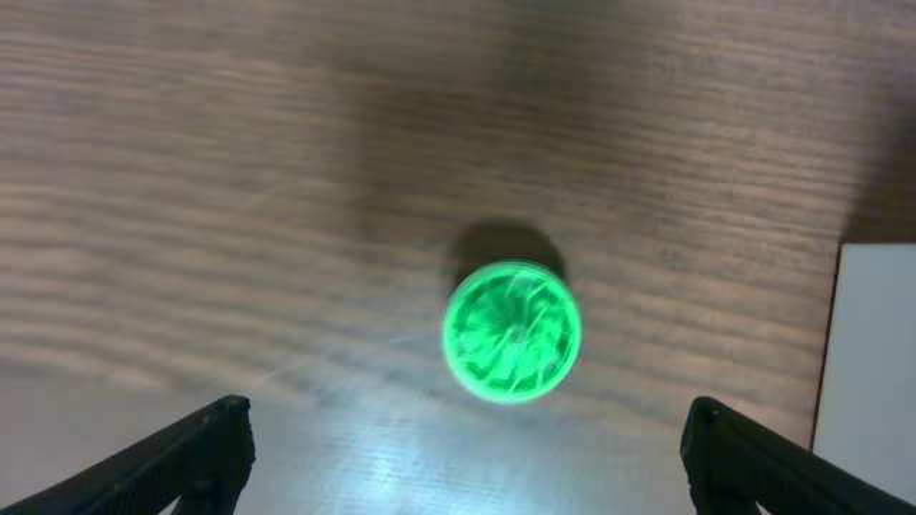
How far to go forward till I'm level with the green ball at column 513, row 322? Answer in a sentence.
Moving straight along its axis, the tool tip reaches the level of the green ball at column 513, row 322 after 72 millimeters.
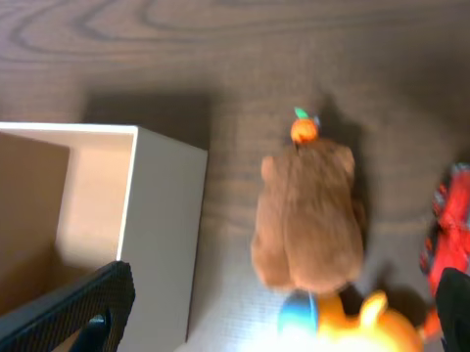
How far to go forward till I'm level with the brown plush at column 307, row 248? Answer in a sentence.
Moving straight along its axis, the tool tip reaches the level of the brown plush at column 307, row 248 after 96 millimeters.
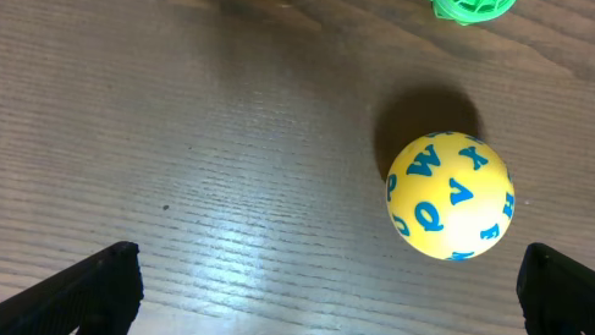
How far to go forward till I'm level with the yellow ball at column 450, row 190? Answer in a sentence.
Moving straight along its axis, the tool tip reaches the level of the yellow ball at column 450, row 190 after 79 millimeters.
